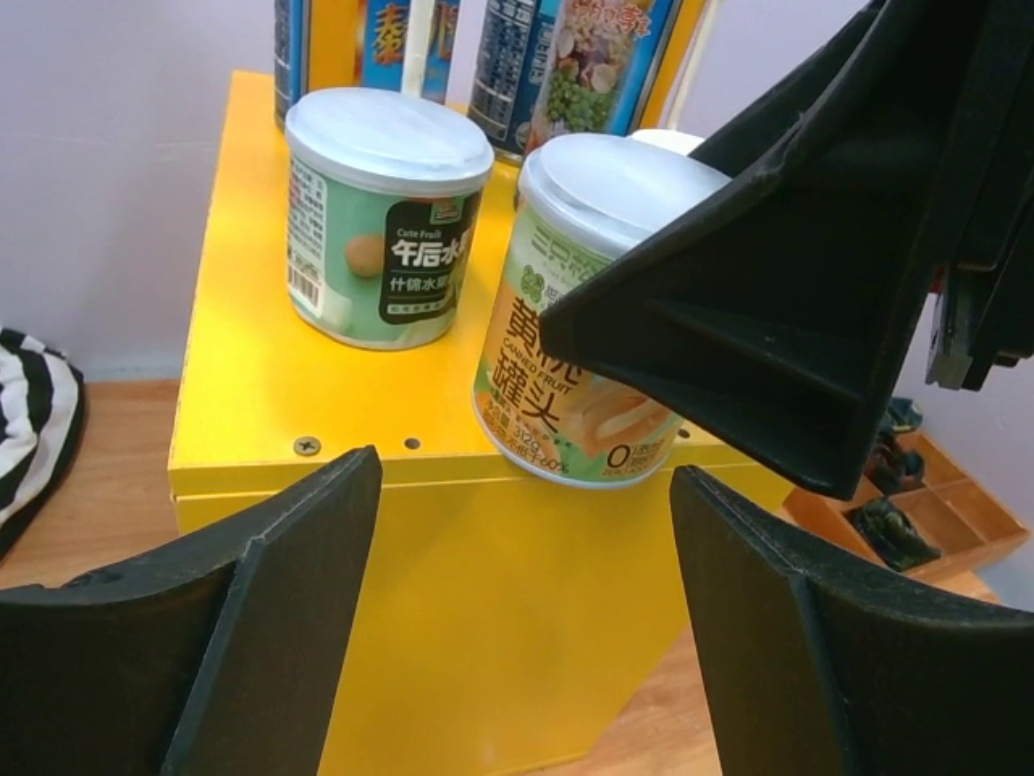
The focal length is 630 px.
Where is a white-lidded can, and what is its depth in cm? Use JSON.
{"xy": [390, 165], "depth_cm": 18.7}
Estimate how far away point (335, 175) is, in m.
0.186
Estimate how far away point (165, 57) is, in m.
0.505
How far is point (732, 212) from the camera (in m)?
0.106
